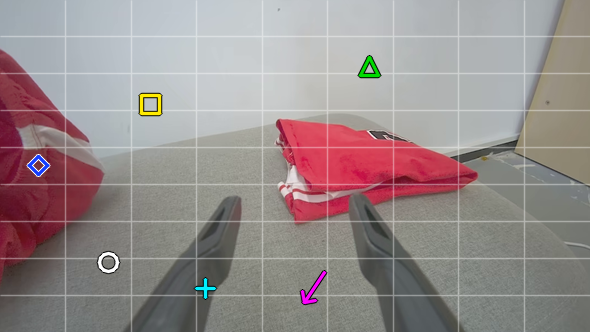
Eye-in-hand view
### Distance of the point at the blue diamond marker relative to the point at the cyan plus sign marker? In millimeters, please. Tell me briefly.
Around 259 mm.

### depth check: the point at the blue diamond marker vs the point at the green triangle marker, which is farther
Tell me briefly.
I'd go with the point at the green triangle marker.

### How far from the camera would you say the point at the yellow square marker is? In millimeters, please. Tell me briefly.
Estimated at 643 mm.

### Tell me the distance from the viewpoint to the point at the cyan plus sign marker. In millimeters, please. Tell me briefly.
Roughly 72 mm.

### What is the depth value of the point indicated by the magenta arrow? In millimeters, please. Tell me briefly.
The camera is 206 mm from the point indicated by the magenta arrow.

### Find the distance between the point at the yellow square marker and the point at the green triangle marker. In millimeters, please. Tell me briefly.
The distance is about 547 mm.

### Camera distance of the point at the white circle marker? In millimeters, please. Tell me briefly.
Approximately 245 mm.

